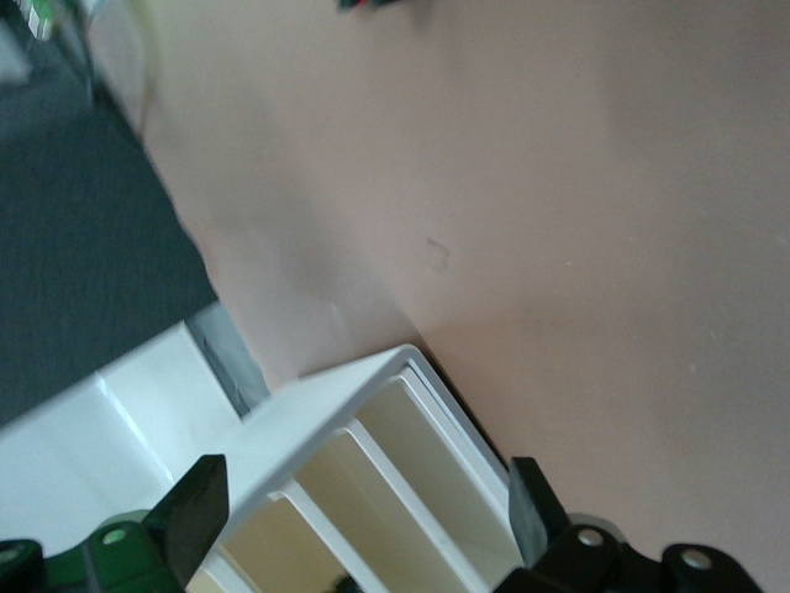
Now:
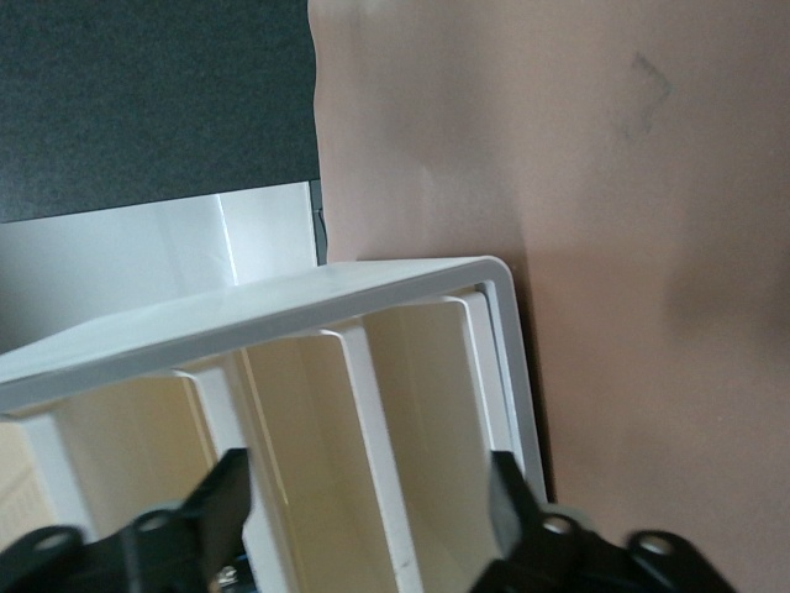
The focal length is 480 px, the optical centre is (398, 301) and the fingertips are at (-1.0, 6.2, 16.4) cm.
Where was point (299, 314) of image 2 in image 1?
[325, 425]
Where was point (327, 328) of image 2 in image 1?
[340, 427]
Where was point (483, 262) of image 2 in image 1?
[403, 349]
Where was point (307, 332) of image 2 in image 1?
[329, 437]
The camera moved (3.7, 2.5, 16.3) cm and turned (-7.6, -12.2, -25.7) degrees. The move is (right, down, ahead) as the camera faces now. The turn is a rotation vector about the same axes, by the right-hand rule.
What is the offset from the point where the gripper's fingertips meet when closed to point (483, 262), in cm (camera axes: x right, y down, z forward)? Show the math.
In image 1: (403, 349)
Lens distortion: small
Without the rotation = (403, 349) rotated by (7.6, 12.2, 25.7) degrees = (496, 308)
Disparity in y = 308 - 262 = 46 px
Pixels from centre = 308 - 301 = 7 px
Depth = (focal length · move down - pixels from centre · move ahead) / disparity = (480 · 2.5 - 7 · 16.3) / 46 = (1200 - 114.1) / 46 = 1085.9 / 46 = 23.6 cm
Right of the camera = (x - centre x) · depth / focal length = (483 - 398) · 23.6 / 480 = 4.2 cm
Down from the camera = (y - centre y) · depth / focal length = (262 - 301) · 23.6 / 480 = -1.9 cm
Offset = (right, down, depth) - fingertips = (4.2, -1.9, 23.6) - (-1.0, 6.2, 16.4) = (5.2, -8.1, 7.2) cm
Between the fingers? no
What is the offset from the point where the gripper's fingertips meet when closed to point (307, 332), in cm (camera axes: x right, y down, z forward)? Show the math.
In image 1: (329, 437)
Lens distortion: small
Without the rotation = (329, 437) rotated by (7.6, 12.2, 25.7) degrees = (393, 351)
Disparity in x = 393 - 307 = 86 px
Pixels from centre = 393 - 398 = -5 px
Depth = (focal length · move right - pixels from centre · move ahead) / disparity = (480 · 3.7 - (-5) · 16.3) / 86 = (1776 - (-81.5)) / 86 = 1857.5 / 86 = 21.6 cm
Right of the camera = (x - centre x) · depth / focal length = (307 - 398) · 21.6 / 480 = -4.1 cm
Down from the camera = (y - centre y) · depth / focal length = (332 - 301) · 21.6 / 480 = 1.4 cm
Offset = (right, down, depth) - fingertips = (-4.1, 1.4, 21.6) - (-1.0, 6.2, 16.4) = (-3.1, -4.8, 5.2) cm
Between the fingers? no
